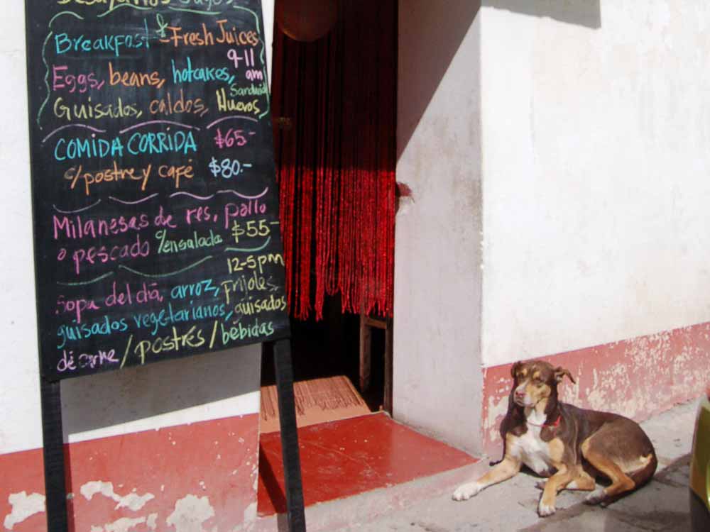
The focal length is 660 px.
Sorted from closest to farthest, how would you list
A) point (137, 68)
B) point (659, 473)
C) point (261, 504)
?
point (137, 68) → point (261, 504) → point (659, 473)

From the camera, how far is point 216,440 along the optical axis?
325 centimetres

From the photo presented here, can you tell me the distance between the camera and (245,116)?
3.08 metres

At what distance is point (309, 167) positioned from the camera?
4.37 metres

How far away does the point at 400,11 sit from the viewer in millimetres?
4727

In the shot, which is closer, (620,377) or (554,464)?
(554,464)

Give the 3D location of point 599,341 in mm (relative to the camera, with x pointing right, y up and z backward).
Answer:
(1846, -571, -4977)

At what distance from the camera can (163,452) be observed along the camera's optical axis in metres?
3.12

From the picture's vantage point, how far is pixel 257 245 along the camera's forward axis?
3105 mm

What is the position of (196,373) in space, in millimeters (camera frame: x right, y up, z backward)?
(-767, -520, -3188)

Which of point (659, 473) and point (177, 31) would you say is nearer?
point (177, 31)

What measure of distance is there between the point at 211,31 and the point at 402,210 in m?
2.14

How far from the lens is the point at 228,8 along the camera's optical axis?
3062 millimetres

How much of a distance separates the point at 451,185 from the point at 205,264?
2009 millimetres

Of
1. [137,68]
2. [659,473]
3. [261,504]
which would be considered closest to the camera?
[137,68]

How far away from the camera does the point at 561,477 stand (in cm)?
388

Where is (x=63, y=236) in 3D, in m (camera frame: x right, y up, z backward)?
(-1.19, 0.12, -2.68)

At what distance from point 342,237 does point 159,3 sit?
2045mm

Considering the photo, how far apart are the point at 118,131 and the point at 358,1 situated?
248 cm

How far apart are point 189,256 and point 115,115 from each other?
68 centimetres

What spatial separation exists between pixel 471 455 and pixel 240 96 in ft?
8.88

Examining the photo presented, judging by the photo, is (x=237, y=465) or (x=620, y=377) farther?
(x=620, y=377)

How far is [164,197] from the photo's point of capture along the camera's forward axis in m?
2.92
